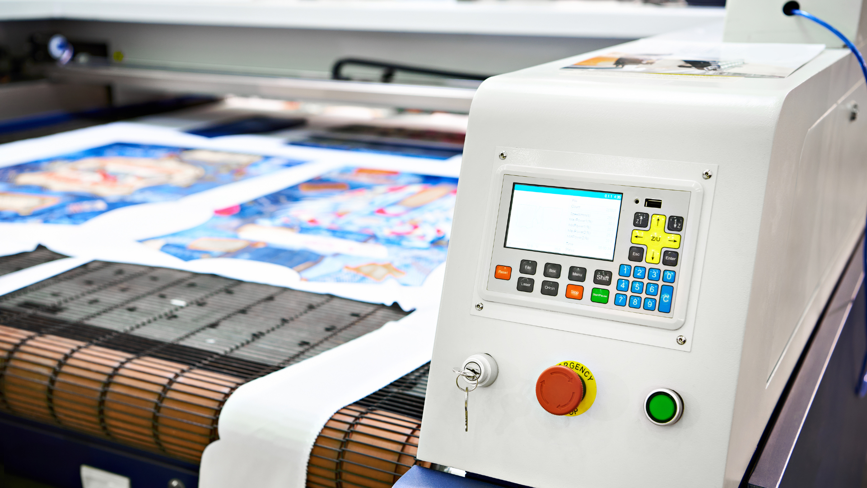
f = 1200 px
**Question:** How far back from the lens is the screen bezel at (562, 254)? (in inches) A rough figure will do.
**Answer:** 40 inches.

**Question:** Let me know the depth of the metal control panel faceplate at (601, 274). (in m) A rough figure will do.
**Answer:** 1.01 metres.

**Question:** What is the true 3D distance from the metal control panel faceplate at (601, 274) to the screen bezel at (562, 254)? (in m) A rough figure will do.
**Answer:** 0.04 metres.

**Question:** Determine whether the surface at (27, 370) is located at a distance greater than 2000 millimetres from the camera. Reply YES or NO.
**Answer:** NO.

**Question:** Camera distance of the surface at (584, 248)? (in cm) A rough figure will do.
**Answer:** 102 centimetres.

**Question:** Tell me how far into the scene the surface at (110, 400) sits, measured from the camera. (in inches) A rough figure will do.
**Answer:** 51 inches.

